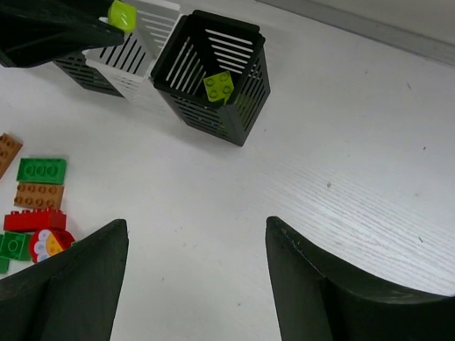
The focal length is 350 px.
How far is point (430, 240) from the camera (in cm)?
32.5
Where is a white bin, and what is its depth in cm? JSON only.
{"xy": [130, 54], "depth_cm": 40.1}
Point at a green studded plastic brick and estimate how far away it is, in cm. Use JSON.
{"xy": [40, 171], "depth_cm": 44.1}
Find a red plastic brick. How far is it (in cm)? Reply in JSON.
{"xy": [26, 221], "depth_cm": 40.2}
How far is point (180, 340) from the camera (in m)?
0.360
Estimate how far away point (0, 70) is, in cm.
51.1
